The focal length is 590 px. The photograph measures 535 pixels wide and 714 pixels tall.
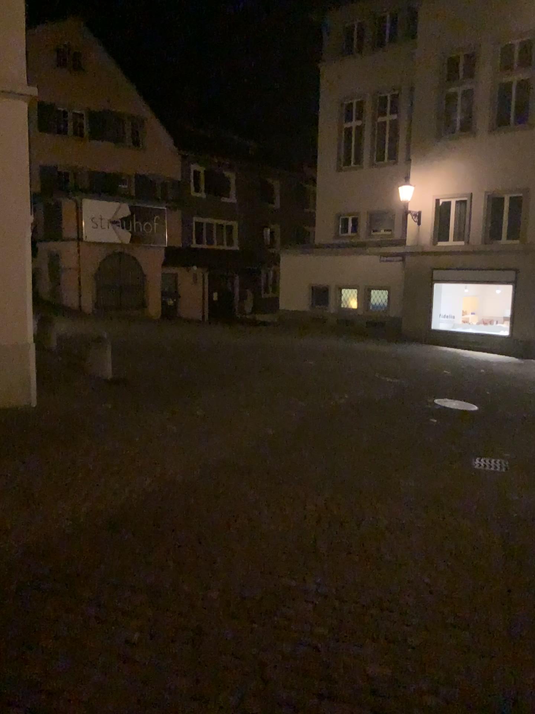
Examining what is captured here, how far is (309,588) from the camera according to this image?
3.31m

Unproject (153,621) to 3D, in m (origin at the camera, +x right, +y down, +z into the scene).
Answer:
(-0.54, 1.29, 2.81)

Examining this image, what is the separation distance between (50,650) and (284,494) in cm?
251

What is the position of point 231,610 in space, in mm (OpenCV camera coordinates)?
(-177, 1316, 2986)

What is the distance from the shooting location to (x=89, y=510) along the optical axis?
4.13 m

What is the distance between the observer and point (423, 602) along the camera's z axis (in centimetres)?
325

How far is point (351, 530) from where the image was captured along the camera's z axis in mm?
4207

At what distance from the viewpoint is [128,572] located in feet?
10.8

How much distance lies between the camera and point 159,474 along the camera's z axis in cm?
498

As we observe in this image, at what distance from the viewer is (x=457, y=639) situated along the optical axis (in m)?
2.91

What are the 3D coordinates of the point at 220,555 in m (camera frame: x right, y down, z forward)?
(-0.28, 1.26, 3.63)

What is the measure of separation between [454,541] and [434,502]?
0.77m

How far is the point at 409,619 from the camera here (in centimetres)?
306

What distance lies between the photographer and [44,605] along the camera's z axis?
9.47 feet
